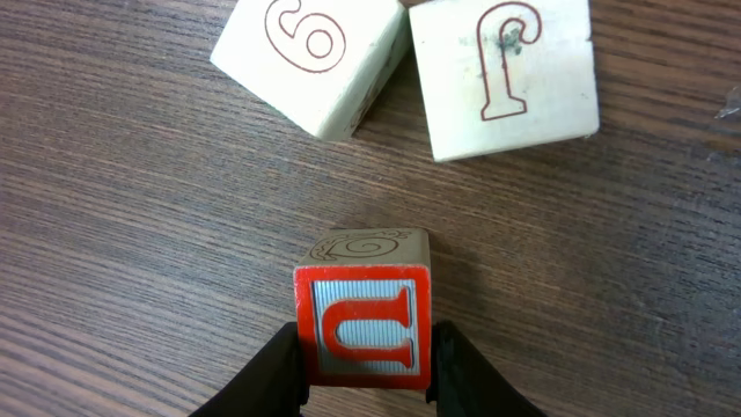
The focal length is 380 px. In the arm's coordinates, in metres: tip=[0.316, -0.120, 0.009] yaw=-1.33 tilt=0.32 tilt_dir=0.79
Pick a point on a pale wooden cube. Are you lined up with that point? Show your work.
Pale wooden cube: at (313, 52)
Going straight down, the gripper lands at: (367, 342)
Offset right in the image ≈ -0.009 m
Offset up in the image ≈ 0.067 m
Image right, in the arm's axes = (cos(yaw), sin(yaw)) = (cos(-1.33), sin(-1.33)) = (0.238, -0.971)
Image up, in the arm's axes = (-sin(yaw), cos(yaw)) = (0.971, 0.238)
Move = offset right * image right + offset up * image up = -0.009 * (0.238, -0.971) + 0.067 * (0.971, 0.238) = (0.063, 0.025) m
New position = tip + move = (0.316, -0.120) + (0.063, 0.025) = (0.379, -0.095) m
Length of the move = sqrt(0.063^2 + 0.025^2) = 0.068 m
Lined up (within 0.02 m)? 0.068 >= 0.02, so no
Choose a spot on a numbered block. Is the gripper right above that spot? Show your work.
Numbered block: at (505, 57)
Going straight down, the gripper lands at: (367, 342)
Offset right in the image ≈ 0.027 m
Offset up in the image ≈ 0.065 m
Image right, in the arm's axes = (cos(yaw), sin(yaw)) = (cos(-1.33), sin(-1.33)) = (0.238, -0.971)
Image up, in the arm's axes = (-sin(yaw), cos(yaw)) = (0.971, 0.238)
Move = offset right * image right + offset up * image up = 0.027 * (0.238, -0.971) + 0.065 * (0.971, 0.238) = (0.070, -0.011) m
New position = tip + move = (0.316, -0.120) + (0.070, -0.011) = (0.386, -0.131) m
Length of the move = sqrt(0.070^2 + (-0.011)^2) = 0.071 m
Lined up (within 0.02 m)? 0.071 >= 0.02, so no
